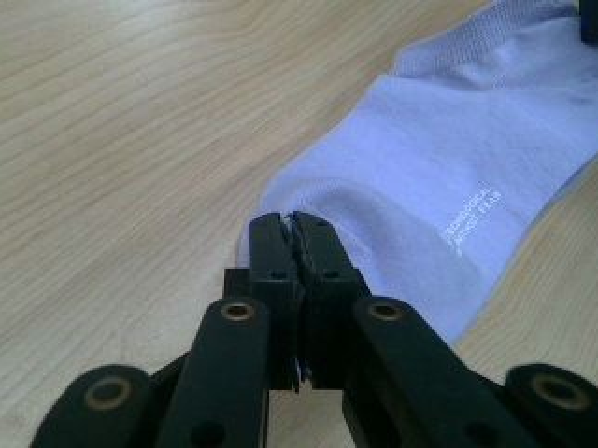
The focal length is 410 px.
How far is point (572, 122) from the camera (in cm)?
17.3
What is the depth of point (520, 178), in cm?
17.0
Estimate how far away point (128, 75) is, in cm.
18.7
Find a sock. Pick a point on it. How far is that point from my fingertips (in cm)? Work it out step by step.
Where the fingertips would meet: pixel (279, 251), depth ≈ 11.4 cm
Sock: pixel (471, 133), depth ≈ 17.6 cm
Ahead = object depth − fingertip depth = 17.6 − 11.4 = 6.2 cm
Right of the fingertips ≈ 9.0 cm
Down from the fingertips ≈ -4.7 cm
Distance = √(ahead² + right² + down²) = √(6.2² + 9.0² + (-4.7)²) = 11.9 cm
